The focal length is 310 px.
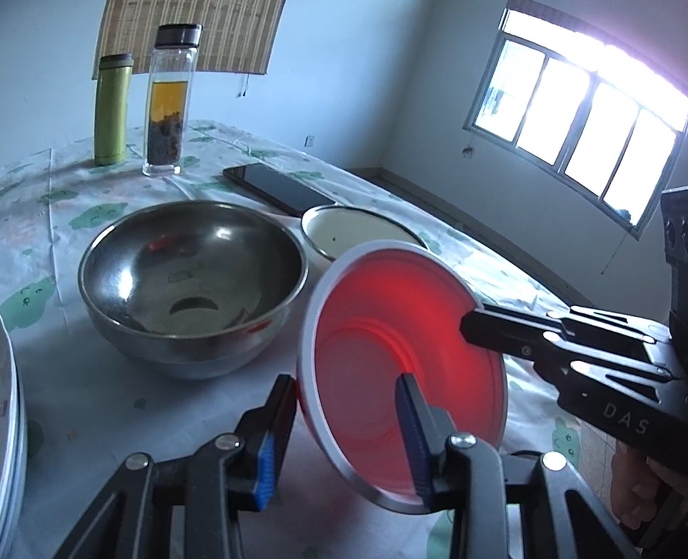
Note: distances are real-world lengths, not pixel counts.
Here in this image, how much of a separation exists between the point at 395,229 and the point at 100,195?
352mm

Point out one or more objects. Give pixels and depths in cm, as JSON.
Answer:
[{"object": "steel bowl", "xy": [193, 276], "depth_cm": 19.0}, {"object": "white enamel bowl", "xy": [355, 228], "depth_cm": 29.0}]

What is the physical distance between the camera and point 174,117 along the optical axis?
1.112 ft

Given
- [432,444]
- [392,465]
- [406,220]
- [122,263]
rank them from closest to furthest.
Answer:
[432,444]
[392,465]
[122,263]
[406,220]

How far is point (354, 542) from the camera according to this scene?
0.346 ft

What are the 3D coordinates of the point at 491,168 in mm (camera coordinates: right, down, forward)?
(1472, -1138, 2749)

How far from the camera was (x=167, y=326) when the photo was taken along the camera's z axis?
0.531 feet

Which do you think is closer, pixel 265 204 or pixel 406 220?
pixel 265 204

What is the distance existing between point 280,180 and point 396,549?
0.417m

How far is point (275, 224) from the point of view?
19.7cm

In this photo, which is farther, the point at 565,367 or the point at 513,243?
the point at 513,243

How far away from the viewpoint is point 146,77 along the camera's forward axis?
3.968ft

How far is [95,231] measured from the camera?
0.235 meters

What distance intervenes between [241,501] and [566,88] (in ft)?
11.472

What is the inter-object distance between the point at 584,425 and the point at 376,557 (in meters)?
0.224

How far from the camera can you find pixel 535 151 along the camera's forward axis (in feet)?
8.084

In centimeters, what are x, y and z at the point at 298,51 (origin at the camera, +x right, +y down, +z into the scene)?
(-33.0, -168.4, 182.6)

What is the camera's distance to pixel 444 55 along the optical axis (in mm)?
2541
